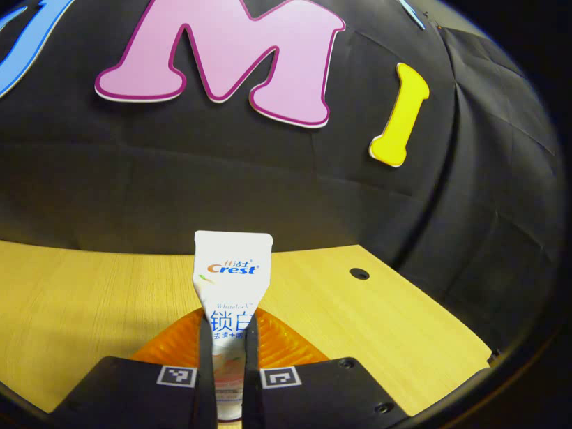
(1) What's the distance from my viewpoint to the spot at column 121, row 221? Round it.
Solution: ~30 centimetres.
(2) What's the distance from my viewpoint to the spot at column 54, row 211? Round it.
Solution: ~22 centimetres.
(3) What's the distance from my viewpoint to the spot at column 211, row 91? Round it.
Solution: ~25 centimetres.
(4) What's the distance from my viewpoint to the spot at column 164, row 234? Round it.
Solution: ~35 centimetres.
(5) What's the distance from my viewpoint to the spot at column 345, row 204? Round it.
Solution: ~50 centimetres.
(6) What's the distance from my viewpoint to the spot at column 253, row 287? Round it.
Solution: ~12 centimetres.
(7) If you stretched a string from the spot at column 54, row 211 straight to the spot at column 345, row 204, how long would it be? Round it.
Solution: ~59 centimetres.
